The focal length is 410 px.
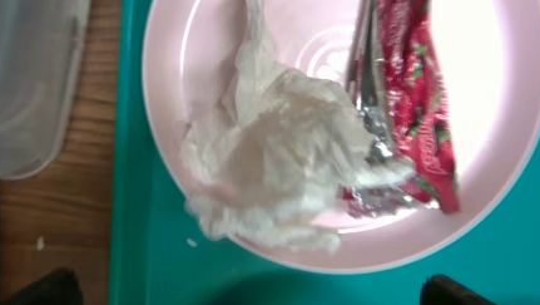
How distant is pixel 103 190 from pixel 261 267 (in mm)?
91

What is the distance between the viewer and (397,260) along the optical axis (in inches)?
7.72

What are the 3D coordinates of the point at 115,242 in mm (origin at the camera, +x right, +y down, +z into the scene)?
(-75, 44, 194)

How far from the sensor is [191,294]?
0.699 ft

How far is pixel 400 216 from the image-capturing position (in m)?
0.209

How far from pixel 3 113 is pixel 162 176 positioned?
7.7 centimetres

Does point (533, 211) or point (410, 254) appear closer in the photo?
point (410, 254)

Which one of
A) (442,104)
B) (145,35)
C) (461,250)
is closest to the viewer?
(145,35)

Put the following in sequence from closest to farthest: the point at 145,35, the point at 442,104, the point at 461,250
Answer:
1. the point at 145,35
2. the point at 442,104
3. the point at 461,250

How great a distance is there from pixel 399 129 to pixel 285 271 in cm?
9.3

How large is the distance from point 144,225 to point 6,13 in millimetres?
113

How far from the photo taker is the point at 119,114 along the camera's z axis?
0.614ft

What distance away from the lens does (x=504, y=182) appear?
0.647 feet

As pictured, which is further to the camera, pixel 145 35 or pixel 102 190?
pixel 102 190

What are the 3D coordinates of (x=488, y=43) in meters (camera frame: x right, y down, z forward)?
(0.105, -0.052, 0.198)

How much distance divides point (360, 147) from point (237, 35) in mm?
87

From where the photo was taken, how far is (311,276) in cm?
21.8

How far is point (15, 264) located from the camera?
205mm

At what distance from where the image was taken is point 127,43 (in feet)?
0.593

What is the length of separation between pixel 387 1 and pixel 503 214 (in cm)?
13.0

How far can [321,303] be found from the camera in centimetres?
22.0

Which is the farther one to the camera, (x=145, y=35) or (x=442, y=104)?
(x=442, y=104)

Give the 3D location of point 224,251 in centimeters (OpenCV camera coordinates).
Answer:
(-2.4, 5.1, 21.1)
